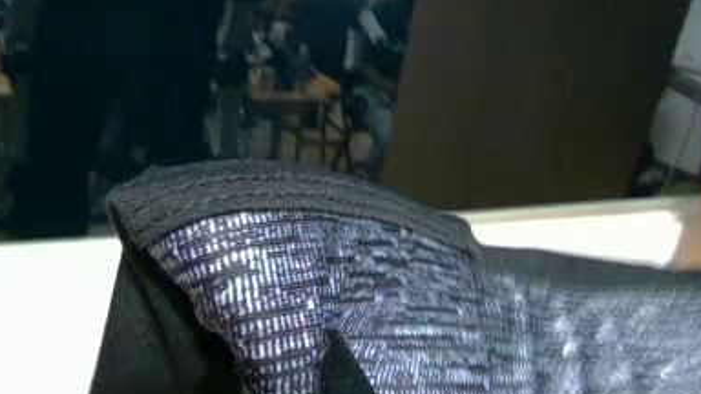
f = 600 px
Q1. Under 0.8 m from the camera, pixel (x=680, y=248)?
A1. no

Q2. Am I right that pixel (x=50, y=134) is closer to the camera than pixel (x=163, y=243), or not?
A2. no

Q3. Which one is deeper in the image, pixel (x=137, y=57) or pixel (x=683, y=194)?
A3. Pixel (x=683, y=194) is farther.

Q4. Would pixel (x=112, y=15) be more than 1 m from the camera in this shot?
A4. no

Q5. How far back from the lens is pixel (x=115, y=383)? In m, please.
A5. Looks like 0.093 m.

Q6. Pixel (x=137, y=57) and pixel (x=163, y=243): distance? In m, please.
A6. My estimate is 0.592 m.

